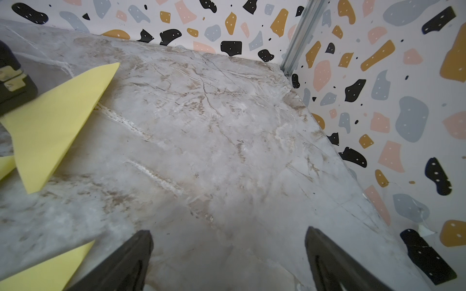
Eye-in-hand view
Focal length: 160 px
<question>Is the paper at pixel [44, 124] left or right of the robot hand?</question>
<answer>left</answer>
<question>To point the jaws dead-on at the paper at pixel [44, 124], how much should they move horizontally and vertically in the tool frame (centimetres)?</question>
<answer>left 19.1; up 3.0</answer>
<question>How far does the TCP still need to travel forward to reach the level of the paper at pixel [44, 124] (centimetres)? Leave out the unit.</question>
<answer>9.3</answer>
